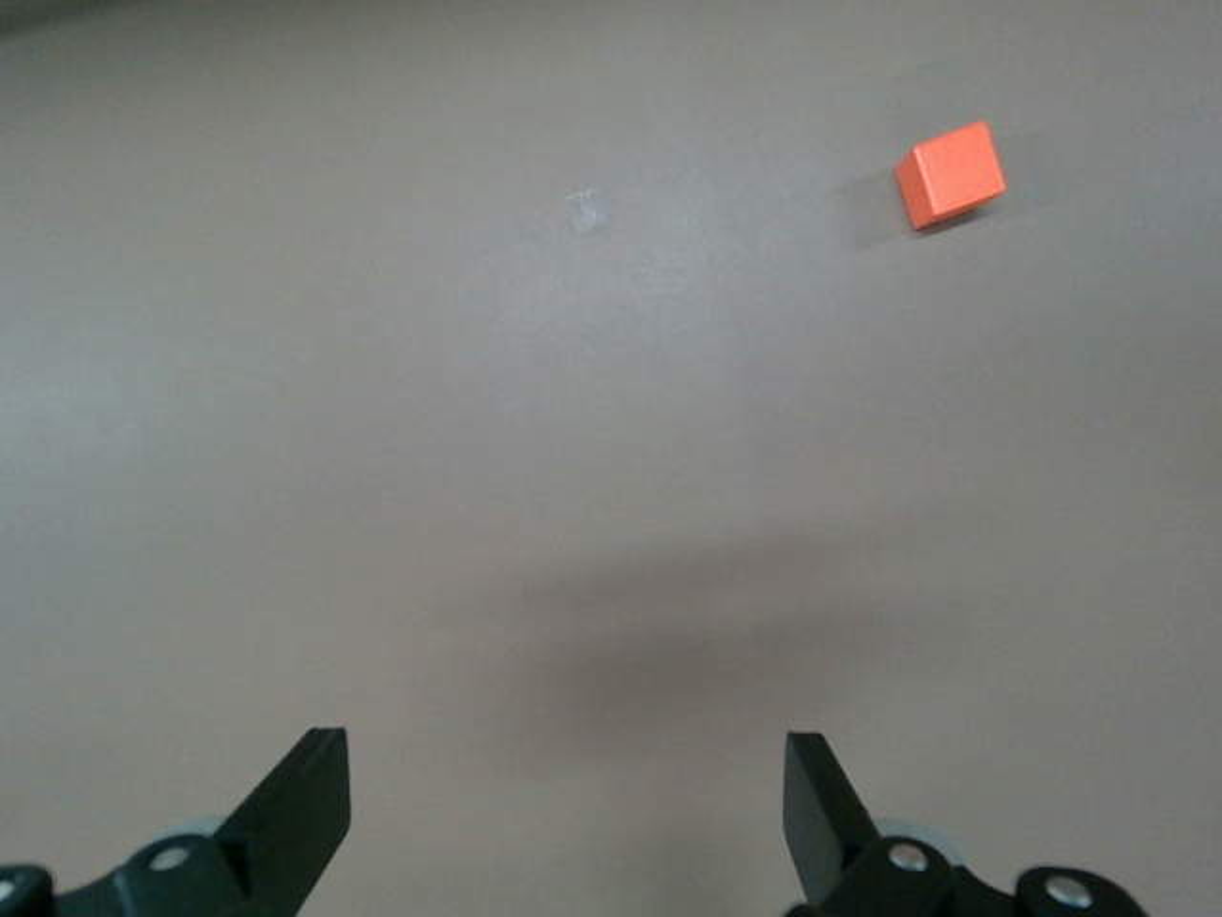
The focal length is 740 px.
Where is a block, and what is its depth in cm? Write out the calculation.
Position in the image: (948, 176)
Edges: (936, 138), (964, 212)
Size in the image = √((964 - 936)² + (212 - 138)²) = 79 px
Real size ≈ 5.2 cm
Depth = focal length × real size / size in the image = 740 × 5.2 / 79 = 48.7 cm
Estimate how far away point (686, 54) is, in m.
0.54
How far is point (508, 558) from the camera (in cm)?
59.9
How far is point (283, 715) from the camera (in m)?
0.63
